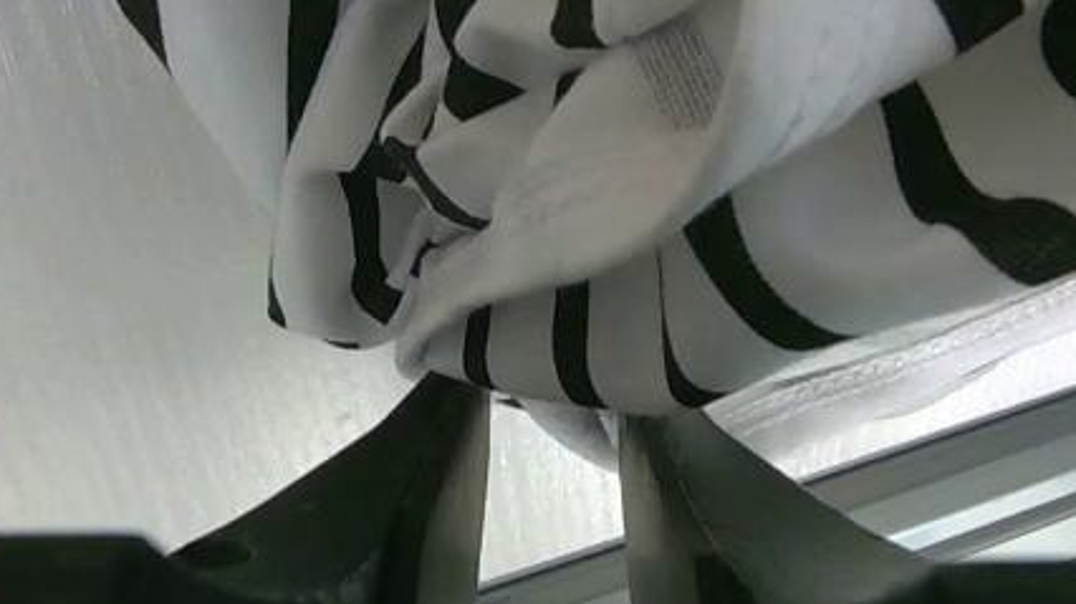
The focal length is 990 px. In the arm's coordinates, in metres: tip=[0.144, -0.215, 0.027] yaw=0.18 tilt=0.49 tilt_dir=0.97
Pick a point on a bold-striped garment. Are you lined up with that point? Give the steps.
Bold-striped garment: at (668, 11)
Where the gripper would land: (510, 299)
Error right in the picture ≈ -0.007 m (measured parallel to the ground, though from here the point appears right of the landing spot)
Error up in the picture ≈ 0.069 m
Picture right, in the arm's axes = (cos(yaw), sin(yaw)) = (cos(0.18), sin(0.18)) = (0.984, 0.179)
Picture up, in the arm's axes = (-sin(yaw), cos(yaw)) = (-0.179, 0.984)
Move = error right × picture right + error up × picture up = -0.007 × (0.984, 0.179) + 0.069 × (-0.179, 0.984) = (-0.019, 0.067) m
Target = tip + move = (0.144, -0.215) + (-0.019, 0.067) = (0.125, -0.148) m
Length of the move = √((-0.019)² + 0.067²) = 0.070 m
Lined up (within 0.02 m)? 0.070 ≥ 0.02, so no
